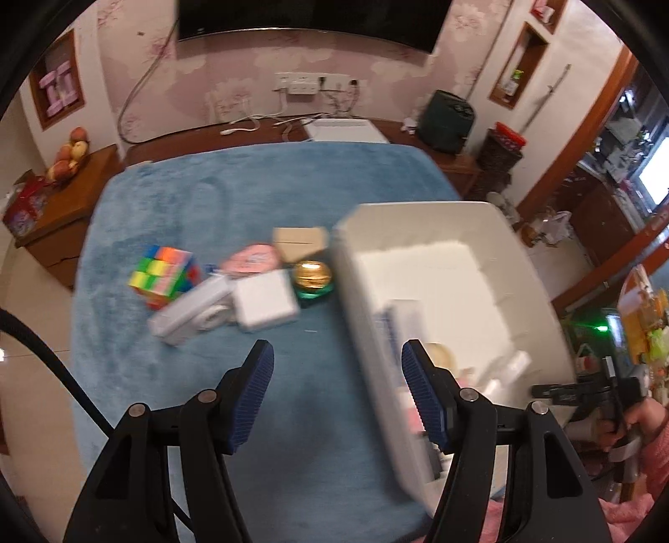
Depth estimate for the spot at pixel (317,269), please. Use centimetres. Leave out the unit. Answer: 26.2
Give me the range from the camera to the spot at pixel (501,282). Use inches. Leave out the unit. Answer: 12.4
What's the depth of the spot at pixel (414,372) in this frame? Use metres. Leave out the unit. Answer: 0.097
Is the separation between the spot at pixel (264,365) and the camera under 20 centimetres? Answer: yes
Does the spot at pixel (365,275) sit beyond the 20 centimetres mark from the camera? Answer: yes
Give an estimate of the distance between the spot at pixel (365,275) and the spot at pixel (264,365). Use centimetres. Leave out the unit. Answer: 22.4
